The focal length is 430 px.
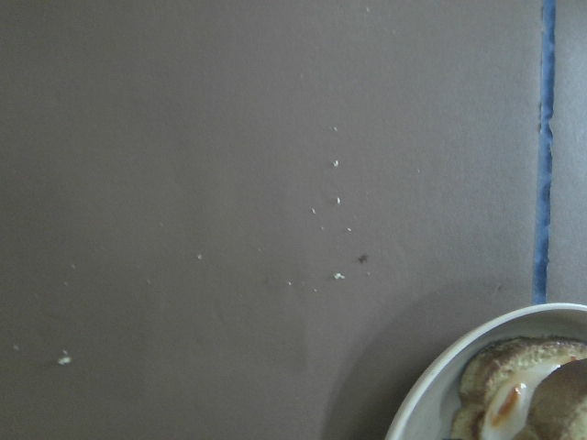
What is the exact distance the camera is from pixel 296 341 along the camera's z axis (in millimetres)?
203

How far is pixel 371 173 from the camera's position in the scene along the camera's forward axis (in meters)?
0.219

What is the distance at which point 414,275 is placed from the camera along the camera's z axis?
0.221 metres

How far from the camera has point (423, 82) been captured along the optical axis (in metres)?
0.230

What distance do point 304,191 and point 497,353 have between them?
119 mm

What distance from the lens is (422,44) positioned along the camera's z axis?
0.759ft

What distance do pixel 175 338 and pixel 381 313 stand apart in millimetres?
100

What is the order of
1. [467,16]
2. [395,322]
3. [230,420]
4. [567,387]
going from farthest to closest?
[467,16]
[395,322]
[230,420]
[567,387]

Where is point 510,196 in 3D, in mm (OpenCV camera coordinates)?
(122, -15, 240)

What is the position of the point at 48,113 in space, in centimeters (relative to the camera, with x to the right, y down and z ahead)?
(-10.5, -4.7, 18.1)

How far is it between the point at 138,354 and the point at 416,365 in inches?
5.32

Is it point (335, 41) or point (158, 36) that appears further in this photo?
point (335, 41)

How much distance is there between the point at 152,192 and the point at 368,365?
0.132m

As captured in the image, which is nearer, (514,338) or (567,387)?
(567,387)

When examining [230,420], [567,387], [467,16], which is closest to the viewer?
[567,387]

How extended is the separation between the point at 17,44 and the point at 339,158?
151 millimetres

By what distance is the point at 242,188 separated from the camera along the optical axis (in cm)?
20.1

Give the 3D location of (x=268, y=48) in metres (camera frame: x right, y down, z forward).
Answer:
(-0.013, -0.085, 0.208)

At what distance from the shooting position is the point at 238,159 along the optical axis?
0.660 ft

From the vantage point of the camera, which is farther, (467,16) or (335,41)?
(467,16)

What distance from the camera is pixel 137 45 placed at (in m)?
0.193

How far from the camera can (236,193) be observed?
0.200 m

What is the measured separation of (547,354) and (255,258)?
0.474ft
